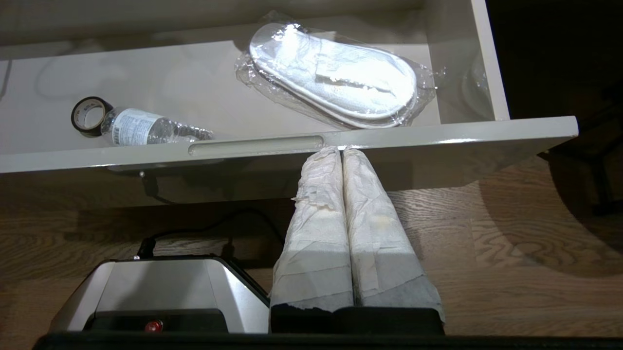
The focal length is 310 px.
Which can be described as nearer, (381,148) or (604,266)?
(381,148)

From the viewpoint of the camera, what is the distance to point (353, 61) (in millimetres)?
474

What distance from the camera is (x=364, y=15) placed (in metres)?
0.539

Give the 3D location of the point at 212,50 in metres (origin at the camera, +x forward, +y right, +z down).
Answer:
(0.544, -0.177, -0.223)

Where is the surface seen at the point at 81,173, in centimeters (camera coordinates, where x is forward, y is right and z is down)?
(30.4, -22.8, -0.4)

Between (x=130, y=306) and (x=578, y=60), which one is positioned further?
(x=578, y=60)

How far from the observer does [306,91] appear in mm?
490

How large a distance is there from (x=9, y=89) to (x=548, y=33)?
133.0 centimetres

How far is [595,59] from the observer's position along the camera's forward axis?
915 mm

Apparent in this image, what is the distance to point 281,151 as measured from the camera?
278mm

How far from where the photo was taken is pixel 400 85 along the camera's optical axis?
456 millimetres

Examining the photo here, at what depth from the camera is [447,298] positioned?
0.793 meters

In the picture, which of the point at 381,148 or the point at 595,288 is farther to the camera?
the point at 595,288

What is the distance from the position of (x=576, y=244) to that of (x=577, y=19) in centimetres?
67.8

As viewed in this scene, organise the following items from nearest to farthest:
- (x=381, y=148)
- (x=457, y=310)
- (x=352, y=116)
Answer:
(x=381, y=148) < (x=352, y=116) < (x=457, y=310)

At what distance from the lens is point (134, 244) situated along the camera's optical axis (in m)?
0.862

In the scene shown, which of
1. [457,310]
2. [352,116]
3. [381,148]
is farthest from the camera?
[457,310]

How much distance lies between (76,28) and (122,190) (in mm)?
367

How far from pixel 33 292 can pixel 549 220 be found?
1.395 meters

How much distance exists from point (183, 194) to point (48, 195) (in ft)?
0.512

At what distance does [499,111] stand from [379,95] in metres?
0.168

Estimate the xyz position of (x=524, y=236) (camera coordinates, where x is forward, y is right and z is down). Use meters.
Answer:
(0.816, 0.550, 0.154)

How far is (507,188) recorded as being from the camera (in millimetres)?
842
